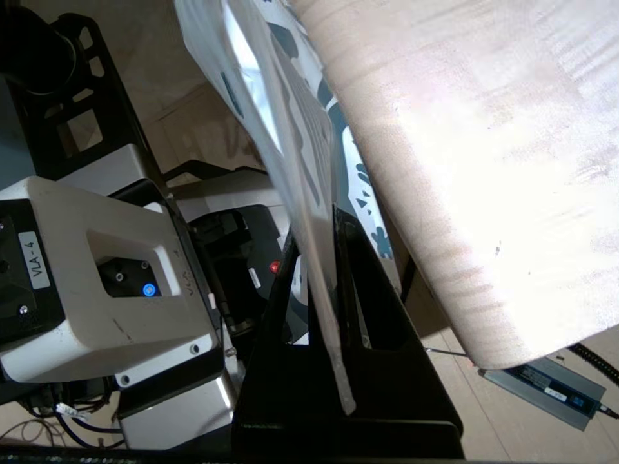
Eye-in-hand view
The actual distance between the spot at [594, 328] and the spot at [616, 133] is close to 11.8 centimetres.
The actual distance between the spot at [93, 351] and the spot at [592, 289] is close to 32.0 centimetres.
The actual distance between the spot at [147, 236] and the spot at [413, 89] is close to 30.4 centimetres.
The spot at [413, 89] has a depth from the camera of 28.4 centimetres.
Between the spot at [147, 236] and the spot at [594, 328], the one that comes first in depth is the spot at [594, 328].
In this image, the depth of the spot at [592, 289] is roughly 25.0 centimetres.
